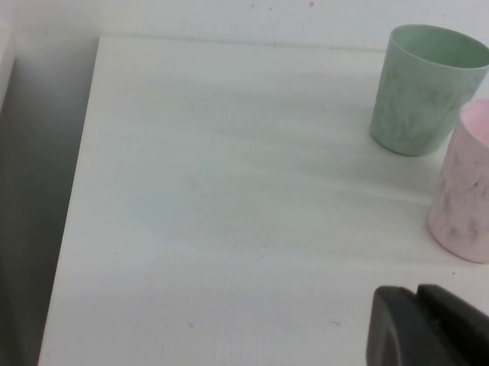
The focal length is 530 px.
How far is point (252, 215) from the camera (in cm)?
35.9
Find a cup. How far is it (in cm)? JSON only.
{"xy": [435, 67], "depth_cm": 37.5}
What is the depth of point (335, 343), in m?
0.285
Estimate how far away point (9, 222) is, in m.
0.715
